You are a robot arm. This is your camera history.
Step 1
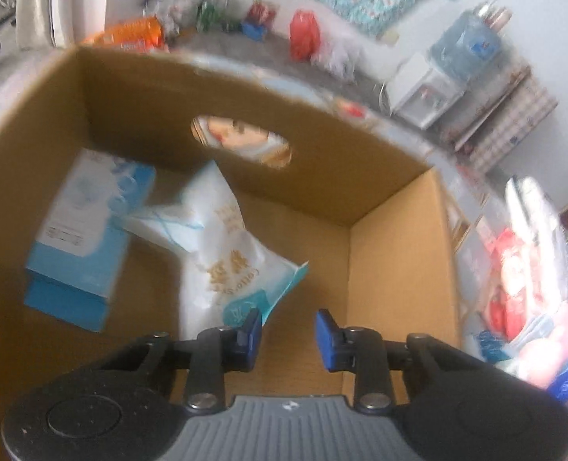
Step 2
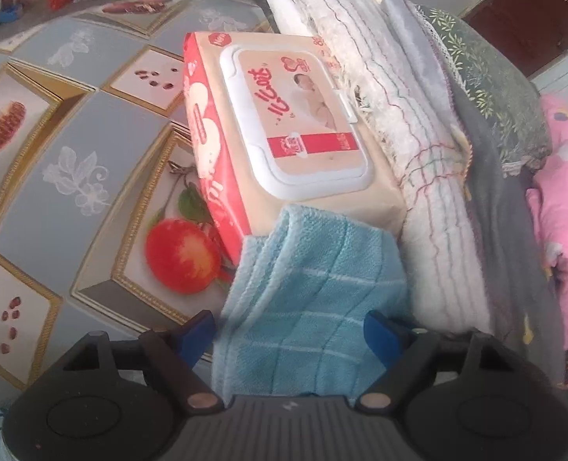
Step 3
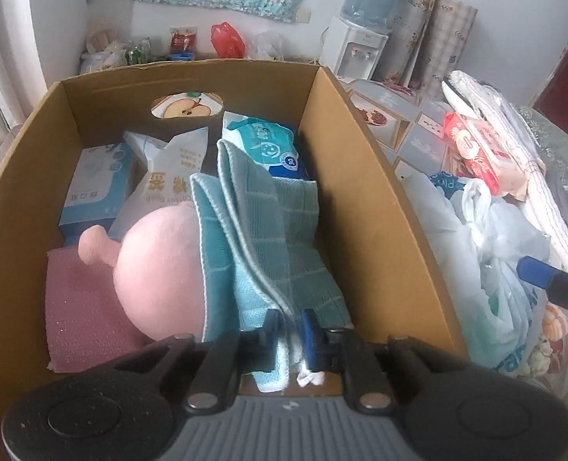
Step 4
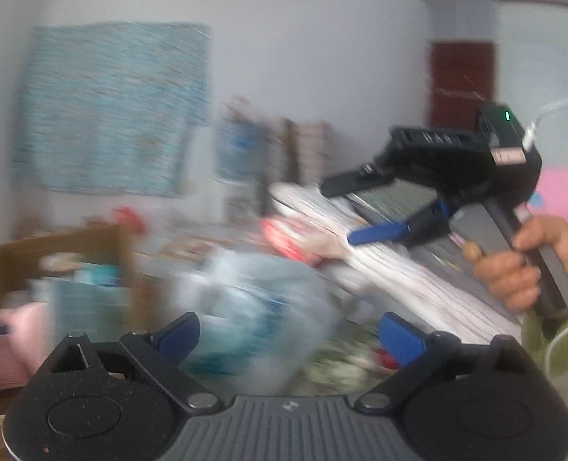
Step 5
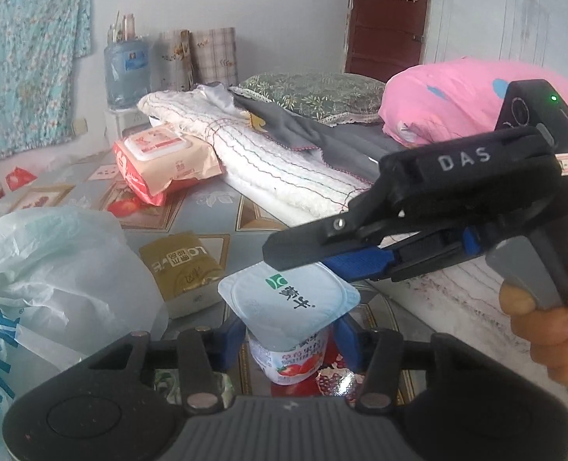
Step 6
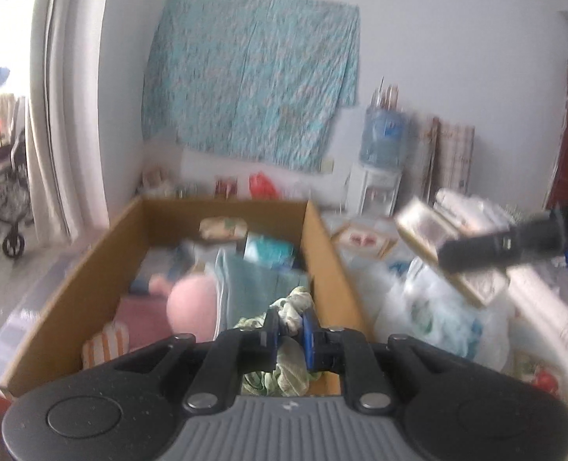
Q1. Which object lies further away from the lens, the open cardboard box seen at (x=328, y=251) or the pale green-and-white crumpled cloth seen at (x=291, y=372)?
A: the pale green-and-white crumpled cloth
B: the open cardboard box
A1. B

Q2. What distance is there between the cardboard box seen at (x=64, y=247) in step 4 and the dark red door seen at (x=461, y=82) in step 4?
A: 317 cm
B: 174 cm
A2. A

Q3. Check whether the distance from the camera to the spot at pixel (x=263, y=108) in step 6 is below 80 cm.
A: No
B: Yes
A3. A

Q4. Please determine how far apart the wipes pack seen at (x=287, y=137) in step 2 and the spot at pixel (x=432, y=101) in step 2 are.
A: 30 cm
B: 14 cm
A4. B

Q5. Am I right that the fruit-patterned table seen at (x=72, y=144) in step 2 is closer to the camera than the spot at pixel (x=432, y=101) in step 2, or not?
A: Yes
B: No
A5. A

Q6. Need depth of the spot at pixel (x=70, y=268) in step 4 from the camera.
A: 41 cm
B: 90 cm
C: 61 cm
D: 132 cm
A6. A

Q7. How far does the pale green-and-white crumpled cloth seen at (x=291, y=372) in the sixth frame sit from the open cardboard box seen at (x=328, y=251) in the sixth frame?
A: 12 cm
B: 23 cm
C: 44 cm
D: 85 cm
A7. B

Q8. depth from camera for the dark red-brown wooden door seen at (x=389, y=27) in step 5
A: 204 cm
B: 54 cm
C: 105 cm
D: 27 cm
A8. A

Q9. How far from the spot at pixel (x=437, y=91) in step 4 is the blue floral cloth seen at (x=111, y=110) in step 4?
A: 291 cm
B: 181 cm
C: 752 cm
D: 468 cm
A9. A

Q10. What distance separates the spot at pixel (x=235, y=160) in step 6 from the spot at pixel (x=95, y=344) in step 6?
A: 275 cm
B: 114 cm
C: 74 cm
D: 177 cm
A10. D

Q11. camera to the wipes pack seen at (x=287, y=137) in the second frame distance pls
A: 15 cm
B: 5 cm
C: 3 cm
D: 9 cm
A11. A

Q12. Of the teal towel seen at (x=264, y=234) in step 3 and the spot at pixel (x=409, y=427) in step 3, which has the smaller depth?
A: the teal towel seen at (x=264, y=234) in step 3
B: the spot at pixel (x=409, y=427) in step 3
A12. B

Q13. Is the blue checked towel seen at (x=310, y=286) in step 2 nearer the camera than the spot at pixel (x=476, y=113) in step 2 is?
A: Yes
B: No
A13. A

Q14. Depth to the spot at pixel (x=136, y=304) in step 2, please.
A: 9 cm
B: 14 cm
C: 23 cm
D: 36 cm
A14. B

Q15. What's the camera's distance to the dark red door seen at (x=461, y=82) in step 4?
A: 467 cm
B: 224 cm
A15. B

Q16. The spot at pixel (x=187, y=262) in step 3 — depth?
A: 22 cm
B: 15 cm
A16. B

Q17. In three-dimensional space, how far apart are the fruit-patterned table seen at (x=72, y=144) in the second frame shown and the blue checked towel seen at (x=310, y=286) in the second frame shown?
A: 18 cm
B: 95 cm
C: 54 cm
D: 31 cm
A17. A

